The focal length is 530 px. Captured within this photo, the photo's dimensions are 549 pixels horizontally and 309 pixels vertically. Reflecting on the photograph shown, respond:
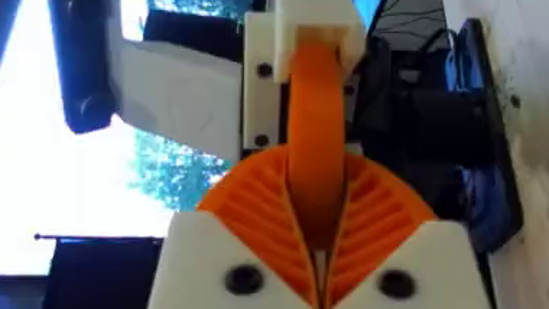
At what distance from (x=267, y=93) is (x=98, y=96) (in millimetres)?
122

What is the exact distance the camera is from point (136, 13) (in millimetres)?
3268

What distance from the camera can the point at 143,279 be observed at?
1.99 metres

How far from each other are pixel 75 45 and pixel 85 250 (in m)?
1.91

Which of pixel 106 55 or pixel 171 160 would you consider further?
pixel 171 160

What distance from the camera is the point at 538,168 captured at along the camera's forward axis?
349 millimetres

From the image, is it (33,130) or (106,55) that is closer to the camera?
(106,55)

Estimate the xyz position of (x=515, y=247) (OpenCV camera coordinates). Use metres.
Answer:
(0.177, 0.069, 0.380)

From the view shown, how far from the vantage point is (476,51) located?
44.0cm

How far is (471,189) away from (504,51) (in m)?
0.12

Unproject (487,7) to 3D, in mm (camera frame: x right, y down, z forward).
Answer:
(185, -128, 444)

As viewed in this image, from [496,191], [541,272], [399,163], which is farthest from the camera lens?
[399,163]

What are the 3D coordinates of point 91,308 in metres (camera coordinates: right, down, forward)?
(-0.632, 0.535, 1.904)

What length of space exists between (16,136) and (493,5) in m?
2.82

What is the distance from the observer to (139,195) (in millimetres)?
2764

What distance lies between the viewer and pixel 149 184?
2.79 metres

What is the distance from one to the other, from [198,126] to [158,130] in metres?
0.03

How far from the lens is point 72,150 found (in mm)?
2821

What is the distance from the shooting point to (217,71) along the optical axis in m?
0.30

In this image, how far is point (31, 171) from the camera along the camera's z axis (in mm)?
2752

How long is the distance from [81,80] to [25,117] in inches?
110.70

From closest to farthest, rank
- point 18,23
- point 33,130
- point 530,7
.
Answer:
point 530,7 → point 33,130 → point 18,23

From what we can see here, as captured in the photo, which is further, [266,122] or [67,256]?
[67,256]
